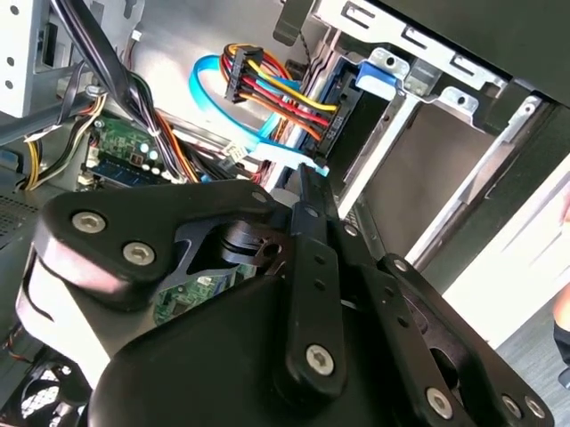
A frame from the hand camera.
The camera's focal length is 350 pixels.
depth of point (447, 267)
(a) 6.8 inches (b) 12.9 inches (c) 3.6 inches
(a)
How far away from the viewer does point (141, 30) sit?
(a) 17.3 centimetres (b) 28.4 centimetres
(b)
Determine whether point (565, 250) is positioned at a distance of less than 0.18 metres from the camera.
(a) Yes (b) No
(b)
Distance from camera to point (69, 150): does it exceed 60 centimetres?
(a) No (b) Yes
(a)
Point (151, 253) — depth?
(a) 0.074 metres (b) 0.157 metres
(a)
